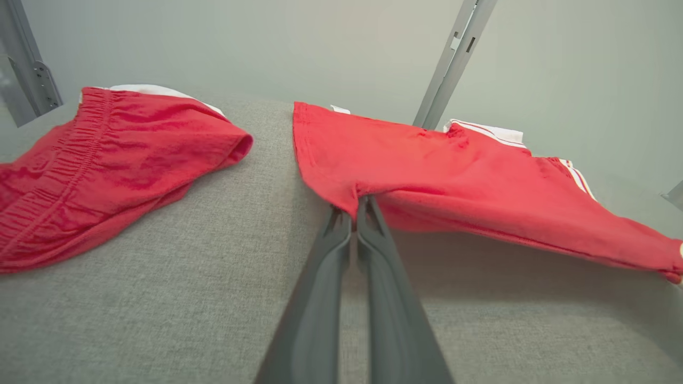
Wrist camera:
depth check: the spot at <135, 175> vs the spot at <542, 89>, which is farther
Answer in JSON.
Answer:
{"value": "spot at <542, 89>"}
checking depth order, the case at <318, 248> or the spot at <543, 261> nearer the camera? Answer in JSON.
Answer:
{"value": null}
Locate a metal post and estimate the distance from the camera (inches). Answer in JSON.
Answer:
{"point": [457, 58], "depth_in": 25.6}
I want to know how far the spot at <263, 57> is from the camera. [inches] Answer in JSON.
Answer:
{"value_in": 24.5}
